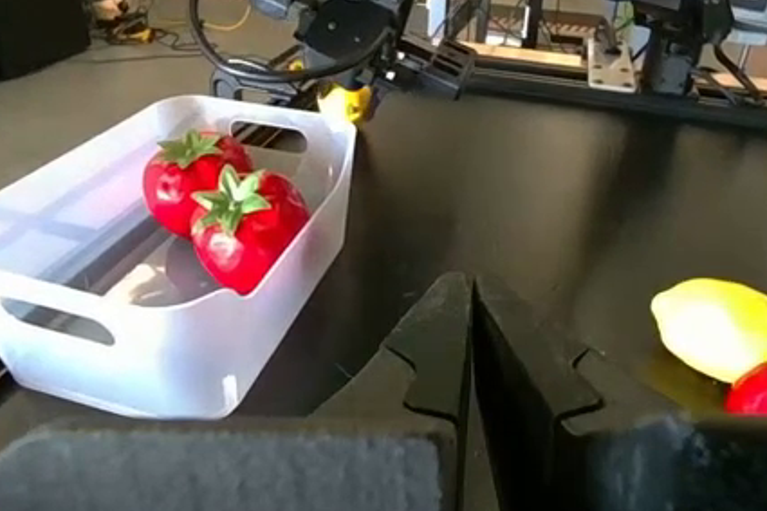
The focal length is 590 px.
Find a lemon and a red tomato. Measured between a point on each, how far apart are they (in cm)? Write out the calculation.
Lemon: at (728, 329), depth ≈ 28.3 cm
Red tomato: at (183, 170), depth ≈ 34.4 cm
Difference across the image ≈ 30.1 cm
Depth difference = 34.4 − 28.3 = 6.1 cm
Total distance = √(difference across the image² + depth difference²) = √(30.1² + 6.1²) = 30.7 cm
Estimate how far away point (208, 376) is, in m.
0.25
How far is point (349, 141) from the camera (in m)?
0.36
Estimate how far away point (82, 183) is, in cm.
32.7
